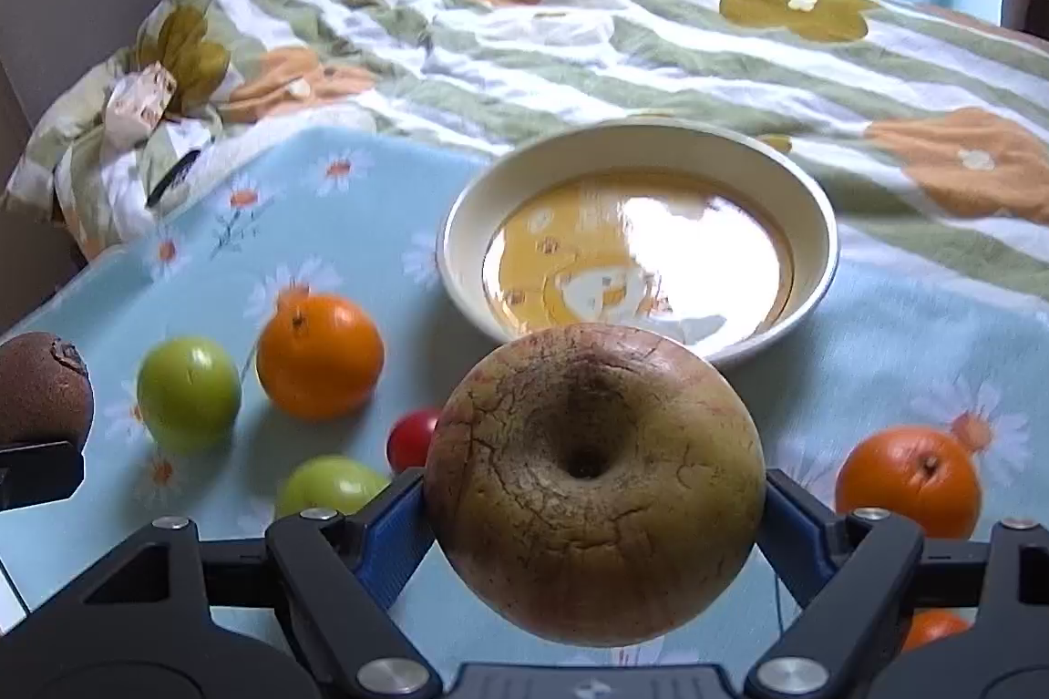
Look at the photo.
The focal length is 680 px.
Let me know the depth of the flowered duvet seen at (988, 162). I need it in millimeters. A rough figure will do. 721
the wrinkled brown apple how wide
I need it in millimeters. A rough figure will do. 61
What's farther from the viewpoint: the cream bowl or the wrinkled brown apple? cream bowl
